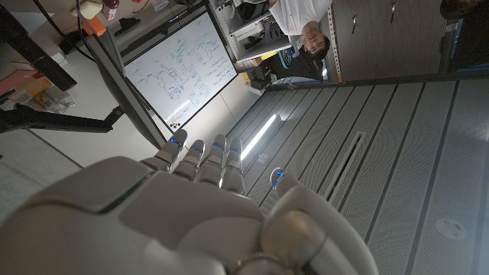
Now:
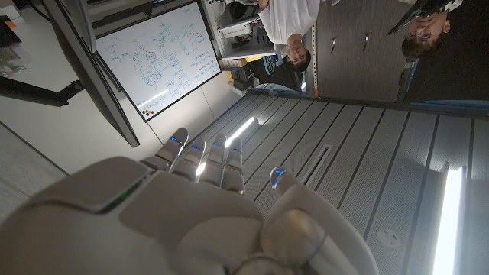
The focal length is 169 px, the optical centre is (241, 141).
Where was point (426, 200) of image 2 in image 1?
out of view
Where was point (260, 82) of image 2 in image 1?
[278, 77]
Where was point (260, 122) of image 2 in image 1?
[282, 118]
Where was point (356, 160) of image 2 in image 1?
[397, 144]
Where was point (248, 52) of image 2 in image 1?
[262, 50]
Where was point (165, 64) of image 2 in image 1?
[185, 77]
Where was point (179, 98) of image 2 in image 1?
[202, 107]
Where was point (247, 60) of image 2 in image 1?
[262, 58]
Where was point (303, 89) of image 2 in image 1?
[325, 77]
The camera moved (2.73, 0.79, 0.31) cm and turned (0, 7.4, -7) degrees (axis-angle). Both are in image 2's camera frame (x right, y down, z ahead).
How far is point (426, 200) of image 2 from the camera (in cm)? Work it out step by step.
Same point in image 1: out of view, so can't triangulate
Estimated depth ≈ 111.4 cm
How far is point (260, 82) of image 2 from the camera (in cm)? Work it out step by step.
Same point in image 1: (278, 77)
Lens distortion: small
Corrected for the turn = (278, 77) rotated by (0, -7.4, 7) degrees = (263, 82)
Disparity in x = 263 - 260 = 3 px, too small to triangulate
Estimated depth ≈ 251.3 cm
